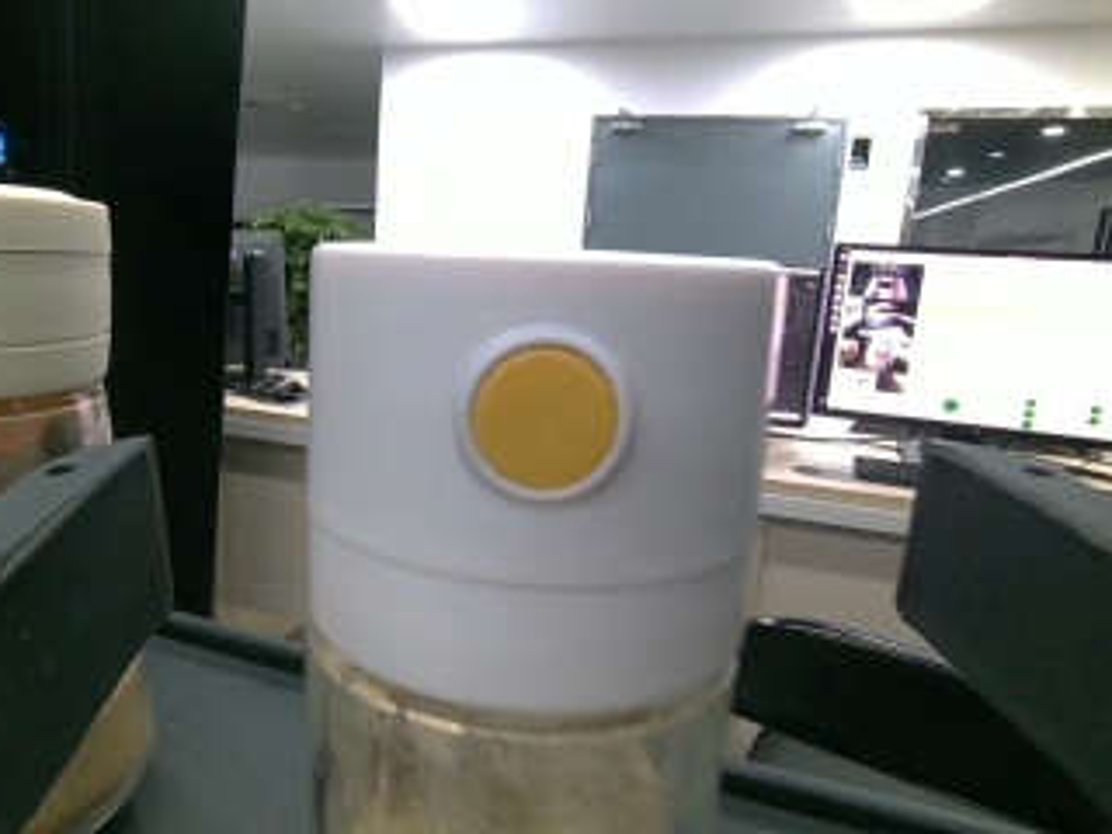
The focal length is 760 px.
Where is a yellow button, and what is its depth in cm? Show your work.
Position in the image: (543, 408)
Opposite edges: (470, 418), (616, 418)
Size in pixels = 616 - 470 = 146 px
Actual size ≈ 1.6 cm
Depth = focal length × actual size / size in pixels = 760 × 1.6 / 146 = 8.3 cm
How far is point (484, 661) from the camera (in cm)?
8.7
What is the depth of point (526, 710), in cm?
8.7
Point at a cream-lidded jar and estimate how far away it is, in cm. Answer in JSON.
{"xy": [533, 481], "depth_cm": 8.4}
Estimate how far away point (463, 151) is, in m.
3.43
